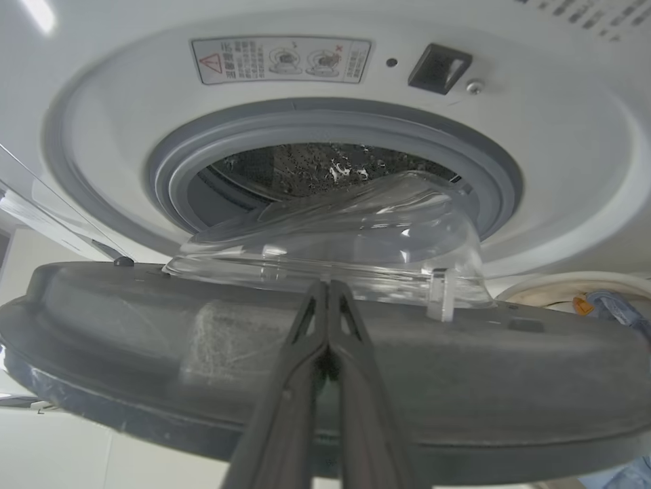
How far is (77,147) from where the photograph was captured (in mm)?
216

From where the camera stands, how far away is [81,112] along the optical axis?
17.9 cm

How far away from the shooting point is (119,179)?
0.256m

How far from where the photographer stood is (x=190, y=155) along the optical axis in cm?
21.0

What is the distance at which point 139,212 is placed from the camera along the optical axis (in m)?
0.312

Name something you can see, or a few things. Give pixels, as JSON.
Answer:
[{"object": "warning label", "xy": [280, 60]}, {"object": "grey seal", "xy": [331, 129]}, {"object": "steel drum", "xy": [317, 167]}]

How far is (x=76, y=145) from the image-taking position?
21.4 centimetres

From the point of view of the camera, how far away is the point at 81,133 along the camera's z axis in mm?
200

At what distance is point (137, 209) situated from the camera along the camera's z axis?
30.7 cm
